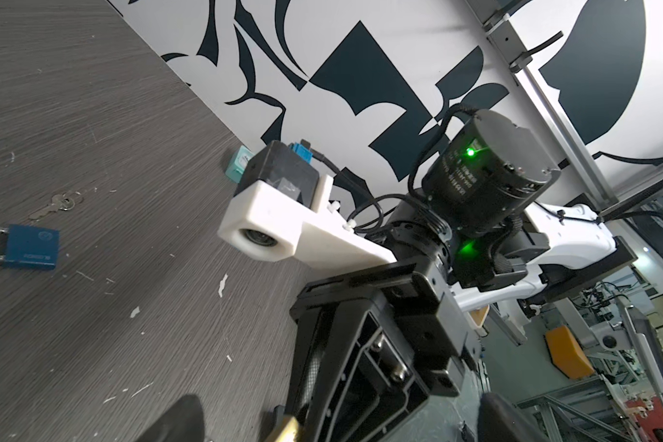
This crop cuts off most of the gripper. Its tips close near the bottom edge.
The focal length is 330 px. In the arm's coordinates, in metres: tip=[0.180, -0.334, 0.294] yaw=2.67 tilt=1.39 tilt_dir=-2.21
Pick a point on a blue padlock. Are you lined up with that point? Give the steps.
Blue padlock: pixel (32, 244)
Going straight down, the gripper lands: below the image
Gap right in the image ~ -0.129 m
Gap up in the image ~ 0.177 m
Image right, in the arm's axes = (cos(yaw), sin(yaw)) = (cos(2.67), sin(2.67)) = (-0.891, 0.454)
Image up, in the arm's axes = (-sin(yaw), cos(yaw)) = (-0.454, -0.891)
Move = gap right * image right + gap up * image up = -0.129 * (-0.891, 0.454) + 0.177 * (-0.454, -0.891) = (0.035, -0.216) m
New position = tip + move = (0.180, -0.334) + (0.035, -0.216) = (0.215, -0.550) m
Length of the move = sqrt(0.035**2 + (-0.216)**2) = 0.219 m
Lined up (within 0.02 m)? 0.219 >= 0.02, so no
